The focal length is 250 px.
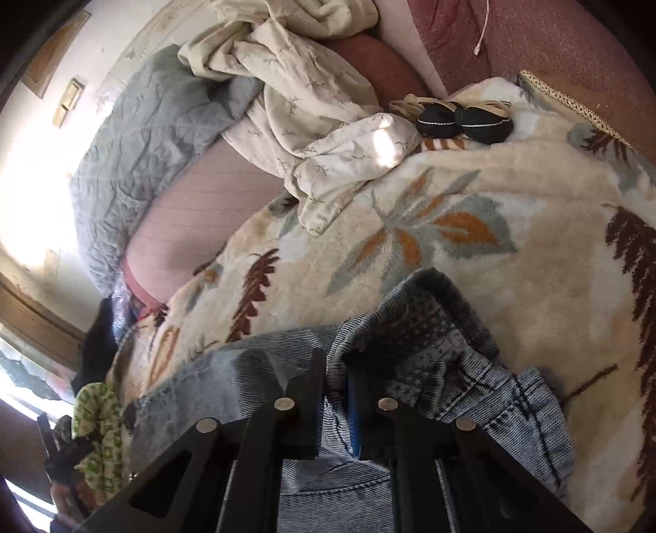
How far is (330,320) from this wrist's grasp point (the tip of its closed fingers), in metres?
0.09

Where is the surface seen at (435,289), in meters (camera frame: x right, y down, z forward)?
(0.054, 0.000, 0.125)

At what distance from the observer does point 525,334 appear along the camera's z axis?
4.61 inches

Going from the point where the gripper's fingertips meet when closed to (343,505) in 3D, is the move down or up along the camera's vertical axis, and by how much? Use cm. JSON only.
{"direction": "down", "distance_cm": 10.8}

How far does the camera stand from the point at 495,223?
0.16 metres

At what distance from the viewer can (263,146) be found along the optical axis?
32.3 cm

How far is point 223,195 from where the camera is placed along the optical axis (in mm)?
382

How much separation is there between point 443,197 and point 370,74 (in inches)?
10.41

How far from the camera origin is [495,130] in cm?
17.0

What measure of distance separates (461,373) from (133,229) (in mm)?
626

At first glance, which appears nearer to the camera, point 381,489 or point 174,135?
point 381,489

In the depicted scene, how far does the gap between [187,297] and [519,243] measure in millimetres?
527

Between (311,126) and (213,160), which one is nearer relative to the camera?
(311,126)

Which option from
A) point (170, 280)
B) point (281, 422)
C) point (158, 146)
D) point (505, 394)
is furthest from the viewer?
point (170, 280)

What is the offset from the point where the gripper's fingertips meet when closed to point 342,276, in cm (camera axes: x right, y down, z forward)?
(0.8, -4.8, 9.9)

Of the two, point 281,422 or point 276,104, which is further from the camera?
point 276,104

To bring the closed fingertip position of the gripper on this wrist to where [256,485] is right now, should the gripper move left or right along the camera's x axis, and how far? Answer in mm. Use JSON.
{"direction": "left", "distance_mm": 19}

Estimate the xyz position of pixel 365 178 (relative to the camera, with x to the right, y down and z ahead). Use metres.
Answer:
(0.036, -0.122, 0.257)

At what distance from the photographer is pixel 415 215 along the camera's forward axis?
0.688ft

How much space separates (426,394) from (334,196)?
228 millimetres

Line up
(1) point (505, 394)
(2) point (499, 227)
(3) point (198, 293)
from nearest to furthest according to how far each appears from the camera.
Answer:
(1) point (505, 394) < (2) point (499, 227) < (3) point (198, 293)

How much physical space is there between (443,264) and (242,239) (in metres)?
0.31

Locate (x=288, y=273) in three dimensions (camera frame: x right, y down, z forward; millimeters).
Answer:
(-50, -18, 282)

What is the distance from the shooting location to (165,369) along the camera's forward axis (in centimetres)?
38.0

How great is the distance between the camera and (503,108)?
6.20 inches

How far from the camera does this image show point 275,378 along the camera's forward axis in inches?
6.71

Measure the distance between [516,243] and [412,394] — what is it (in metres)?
0.13
